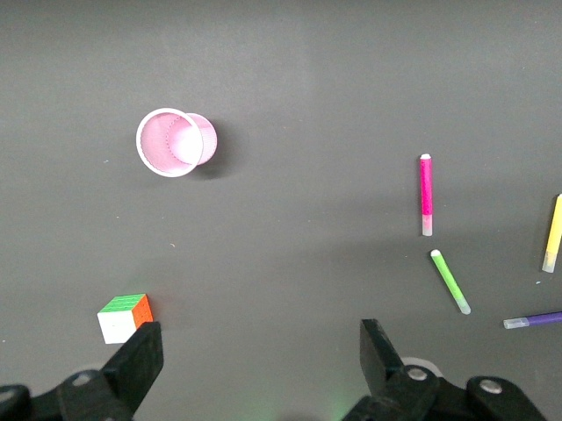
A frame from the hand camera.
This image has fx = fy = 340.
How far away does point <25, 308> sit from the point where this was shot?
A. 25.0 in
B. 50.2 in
A. 25.0 in
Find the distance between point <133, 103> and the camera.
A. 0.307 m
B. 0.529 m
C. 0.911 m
B. 0.529 m
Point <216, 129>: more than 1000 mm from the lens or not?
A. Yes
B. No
B. No
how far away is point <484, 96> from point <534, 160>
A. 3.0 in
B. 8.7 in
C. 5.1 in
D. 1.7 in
C. 5.1 in
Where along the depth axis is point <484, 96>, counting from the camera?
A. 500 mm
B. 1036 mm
A. 500 mm
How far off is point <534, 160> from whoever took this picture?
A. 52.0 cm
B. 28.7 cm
A. 52.0 cm
